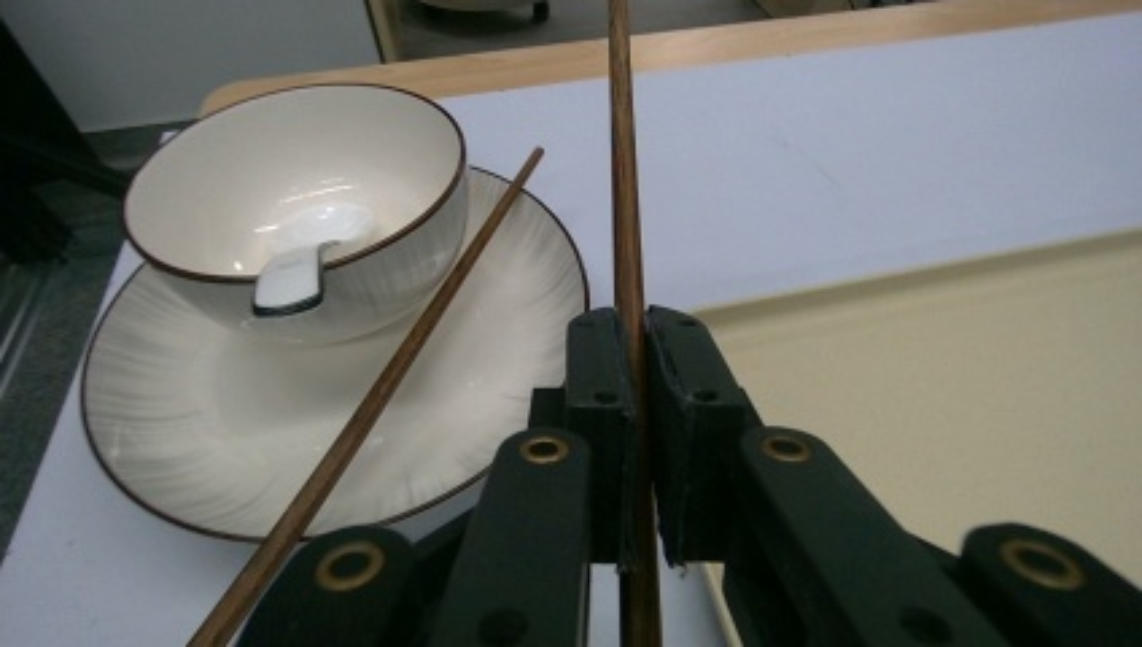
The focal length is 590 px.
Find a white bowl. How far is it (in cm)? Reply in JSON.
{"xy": [316, 152], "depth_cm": 24.3}
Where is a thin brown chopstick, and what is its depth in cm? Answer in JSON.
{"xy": [386, 384], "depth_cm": 19.2}
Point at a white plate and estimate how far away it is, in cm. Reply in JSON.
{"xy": [219, 408], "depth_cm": 22.0}
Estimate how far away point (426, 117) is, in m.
0.233
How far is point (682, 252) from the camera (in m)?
0.282
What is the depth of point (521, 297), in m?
0.250
